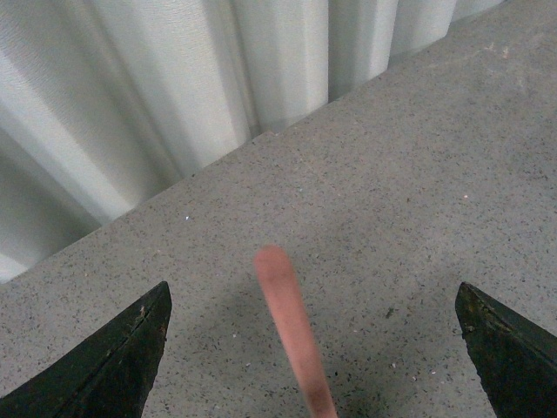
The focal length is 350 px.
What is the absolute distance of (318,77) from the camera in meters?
0.391

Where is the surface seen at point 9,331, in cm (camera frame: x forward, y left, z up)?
(29.6, 23.3, -10.2)

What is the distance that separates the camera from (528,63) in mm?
421

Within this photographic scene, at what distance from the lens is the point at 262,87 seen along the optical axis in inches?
16.52

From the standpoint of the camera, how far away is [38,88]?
244 millimetres

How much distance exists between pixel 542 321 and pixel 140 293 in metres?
0.323

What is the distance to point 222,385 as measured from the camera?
255mm

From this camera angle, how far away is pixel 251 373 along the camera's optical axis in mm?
258

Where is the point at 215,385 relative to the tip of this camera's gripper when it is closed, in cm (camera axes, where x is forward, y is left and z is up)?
(15.5, 5.5, -10.5)

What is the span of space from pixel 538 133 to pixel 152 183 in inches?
16.32

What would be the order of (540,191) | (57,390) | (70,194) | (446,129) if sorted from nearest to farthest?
(57,390), (540,191), (70,194), (446,129)

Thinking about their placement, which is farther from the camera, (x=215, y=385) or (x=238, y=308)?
(x=238, y=308)

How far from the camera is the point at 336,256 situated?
11.95 inches

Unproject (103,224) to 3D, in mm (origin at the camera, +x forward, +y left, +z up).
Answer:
(375, 191, -12)

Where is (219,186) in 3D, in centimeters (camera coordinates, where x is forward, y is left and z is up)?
(36.4, 6.2, 2.8)

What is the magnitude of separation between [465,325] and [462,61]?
1.465 ft

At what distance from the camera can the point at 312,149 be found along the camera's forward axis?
380mm

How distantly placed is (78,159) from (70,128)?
1.32 inches

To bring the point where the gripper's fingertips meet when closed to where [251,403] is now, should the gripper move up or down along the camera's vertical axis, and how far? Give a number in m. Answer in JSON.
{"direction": "down", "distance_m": 0.114}

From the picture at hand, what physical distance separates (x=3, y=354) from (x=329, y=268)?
0.281 metres

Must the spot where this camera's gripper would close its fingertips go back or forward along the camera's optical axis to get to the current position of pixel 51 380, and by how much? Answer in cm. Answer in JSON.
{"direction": "back", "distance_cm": 3.7}

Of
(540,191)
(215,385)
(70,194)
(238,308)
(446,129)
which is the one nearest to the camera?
(215,385)

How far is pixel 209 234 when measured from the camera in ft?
1.088

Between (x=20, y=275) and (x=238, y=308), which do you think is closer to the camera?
(x=238, y=308)

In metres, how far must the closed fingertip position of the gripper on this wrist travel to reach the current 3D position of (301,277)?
0.199

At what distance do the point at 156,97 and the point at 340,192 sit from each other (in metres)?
0.208

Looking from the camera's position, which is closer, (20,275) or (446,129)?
(20,275)
